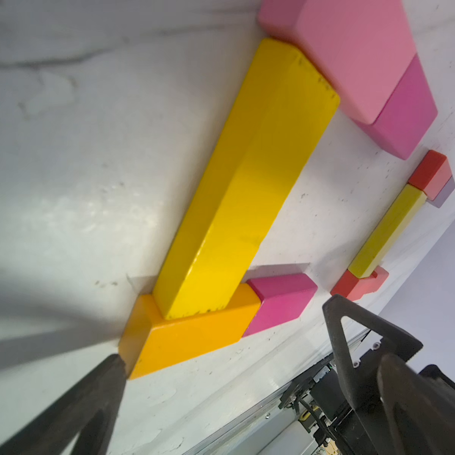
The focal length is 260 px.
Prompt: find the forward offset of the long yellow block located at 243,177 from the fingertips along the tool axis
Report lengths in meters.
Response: 0.012m.

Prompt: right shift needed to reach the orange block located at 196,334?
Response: No.

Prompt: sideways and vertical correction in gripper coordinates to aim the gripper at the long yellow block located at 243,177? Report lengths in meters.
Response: Left 0.003m / up 0.065m.

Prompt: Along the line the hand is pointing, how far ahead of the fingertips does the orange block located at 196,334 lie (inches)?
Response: 0.6in.

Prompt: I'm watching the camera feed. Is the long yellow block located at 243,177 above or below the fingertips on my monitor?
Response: Above.

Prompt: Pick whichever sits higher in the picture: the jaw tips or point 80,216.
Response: Point 80,216.

